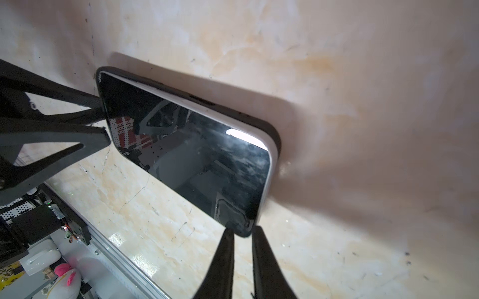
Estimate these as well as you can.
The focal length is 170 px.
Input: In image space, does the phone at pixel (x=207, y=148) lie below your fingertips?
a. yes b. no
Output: b
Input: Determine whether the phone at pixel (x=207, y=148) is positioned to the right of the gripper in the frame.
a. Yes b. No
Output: b
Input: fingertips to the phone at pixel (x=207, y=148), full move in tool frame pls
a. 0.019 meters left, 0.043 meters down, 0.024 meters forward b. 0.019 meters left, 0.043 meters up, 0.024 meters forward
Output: b
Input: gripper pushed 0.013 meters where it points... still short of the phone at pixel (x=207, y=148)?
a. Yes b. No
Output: a
